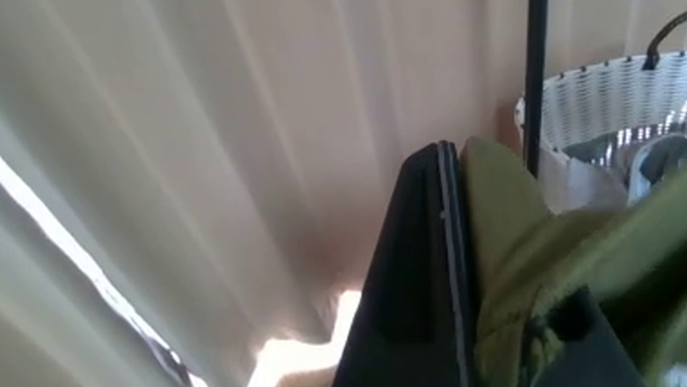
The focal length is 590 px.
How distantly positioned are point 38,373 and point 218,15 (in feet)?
1.836

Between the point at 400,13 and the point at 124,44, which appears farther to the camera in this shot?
the point at 400,13

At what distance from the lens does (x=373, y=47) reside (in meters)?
0.777

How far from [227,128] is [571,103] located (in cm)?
50.8

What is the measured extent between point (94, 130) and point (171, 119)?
7.9cm

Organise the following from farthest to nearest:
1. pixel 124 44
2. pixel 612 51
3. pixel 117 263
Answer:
pixel 612 51, pixel 117 263, pixel 124 44

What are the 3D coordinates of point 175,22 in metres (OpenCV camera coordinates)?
(-0.167, -0.173, 0.613)

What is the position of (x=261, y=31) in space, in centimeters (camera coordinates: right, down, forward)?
(-9.4, -19.0, 69.9)

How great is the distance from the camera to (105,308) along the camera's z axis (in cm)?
78.8

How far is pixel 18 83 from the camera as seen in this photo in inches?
22.97

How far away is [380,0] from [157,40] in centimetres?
28.8

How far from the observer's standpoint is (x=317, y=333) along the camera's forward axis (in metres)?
1.066

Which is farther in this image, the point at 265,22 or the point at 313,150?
the point at 313,150

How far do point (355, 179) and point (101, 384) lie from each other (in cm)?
47.6

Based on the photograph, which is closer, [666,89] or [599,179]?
[599,179]

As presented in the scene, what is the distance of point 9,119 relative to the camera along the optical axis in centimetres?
57.7

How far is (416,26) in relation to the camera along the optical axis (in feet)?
2.612

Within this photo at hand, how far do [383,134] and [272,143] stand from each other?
16.8cm

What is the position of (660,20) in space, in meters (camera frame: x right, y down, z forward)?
(0.588, -0.322, 1.023)

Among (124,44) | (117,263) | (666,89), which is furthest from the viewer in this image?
(666,89)

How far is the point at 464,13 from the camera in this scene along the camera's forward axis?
0.808m

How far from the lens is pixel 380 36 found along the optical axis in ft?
2.564

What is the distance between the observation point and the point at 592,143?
91.4 cm
